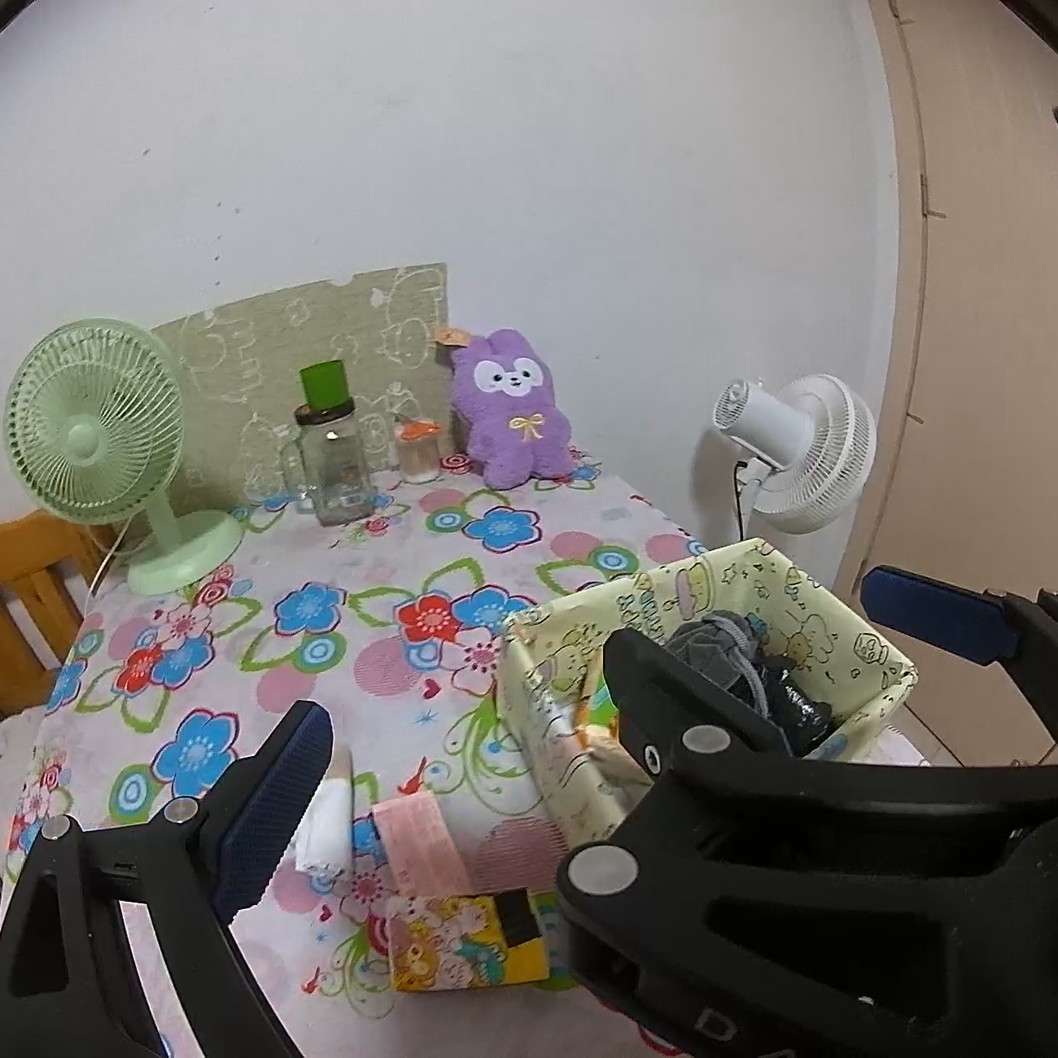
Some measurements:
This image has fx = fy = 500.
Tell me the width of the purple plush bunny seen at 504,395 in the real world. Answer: Close to 11.4 cm.
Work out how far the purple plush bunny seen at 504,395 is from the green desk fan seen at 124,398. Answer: My estimate is 43.0 cm.
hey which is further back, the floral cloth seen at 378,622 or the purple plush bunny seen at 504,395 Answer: The purple plush bunny is the farther one.
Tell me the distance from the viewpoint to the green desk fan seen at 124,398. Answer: That's 33.0 cm.
